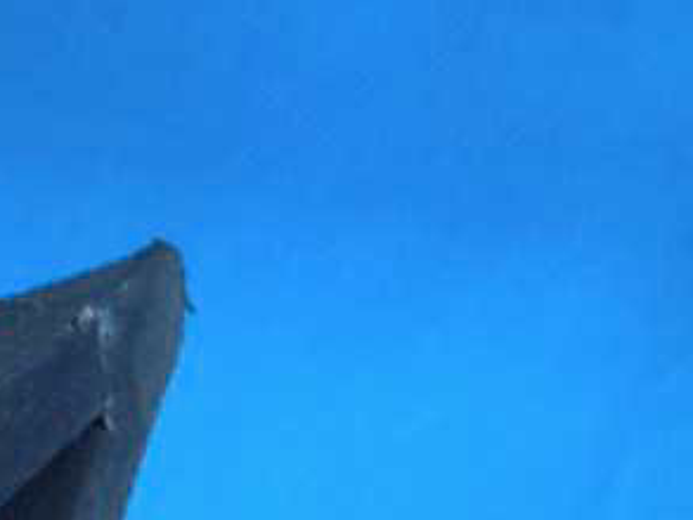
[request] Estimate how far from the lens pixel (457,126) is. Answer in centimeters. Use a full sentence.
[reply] The distance from the camera to pixel (457,126) is 22.6 centimeters.
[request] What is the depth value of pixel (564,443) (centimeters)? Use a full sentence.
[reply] In camera coordinates, pixel (564,443) has a depth of 23.3 centimeters.
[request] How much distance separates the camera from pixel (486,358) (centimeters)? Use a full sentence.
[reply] The depth of pixel (486,358) is 23.2 centimeters.
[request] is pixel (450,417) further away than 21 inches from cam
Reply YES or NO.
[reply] NO
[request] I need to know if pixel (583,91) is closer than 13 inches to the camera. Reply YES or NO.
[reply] YES
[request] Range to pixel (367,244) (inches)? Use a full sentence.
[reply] The depth of pixel (367,244) is 9.1 inches.
